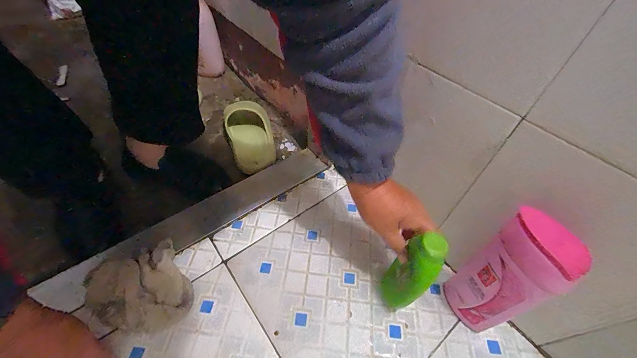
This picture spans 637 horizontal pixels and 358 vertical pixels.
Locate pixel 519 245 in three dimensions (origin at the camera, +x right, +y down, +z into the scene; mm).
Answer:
(210, 70, 284)

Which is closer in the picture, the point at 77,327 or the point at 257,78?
the point at 77,327

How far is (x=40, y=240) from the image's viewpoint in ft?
1.361

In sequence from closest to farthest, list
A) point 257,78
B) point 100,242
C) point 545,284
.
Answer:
point 545,284 < point 100,242 < point 257,78

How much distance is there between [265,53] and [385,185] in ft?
1.730

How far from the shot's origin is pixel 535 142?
0.280m

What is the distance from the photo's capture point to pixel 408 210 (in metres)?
0.342

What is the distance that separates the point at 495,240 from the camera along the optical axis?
314 millimetres

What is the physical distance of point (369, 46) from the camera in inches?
9.58

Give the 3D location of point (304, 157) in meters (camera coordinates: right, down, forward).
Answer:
(-0.035, -0.053, 0.664)

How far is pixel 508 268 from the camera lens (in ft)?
0.996

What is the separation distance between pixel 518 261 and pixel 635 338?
0.554 feet

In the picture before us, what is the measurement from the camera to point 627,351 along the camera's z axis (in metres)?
0.314

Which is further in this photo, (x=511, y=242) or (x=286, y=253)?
(x=286, y=253)

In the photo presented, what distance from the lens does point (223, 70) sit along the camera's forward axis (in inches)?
35.65

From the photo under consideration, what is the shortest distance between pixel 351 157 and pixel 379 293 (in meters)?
0.252

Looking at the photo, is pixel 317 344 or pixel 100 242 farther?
pixel 100 242

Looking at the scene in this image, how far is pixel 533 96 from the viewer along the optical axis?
26.4 centimetres

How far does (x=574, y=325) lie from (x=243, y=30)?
0.870 m

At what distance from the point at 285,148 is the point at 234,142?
124 millimetres

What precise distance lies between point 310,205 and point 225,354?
0.277m

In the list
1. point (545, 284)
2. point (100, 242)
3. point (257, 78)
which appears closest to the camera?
point (545, 284)

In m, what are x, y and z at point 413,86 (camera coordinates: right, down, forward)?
(0.127, -0.123, 0.362)
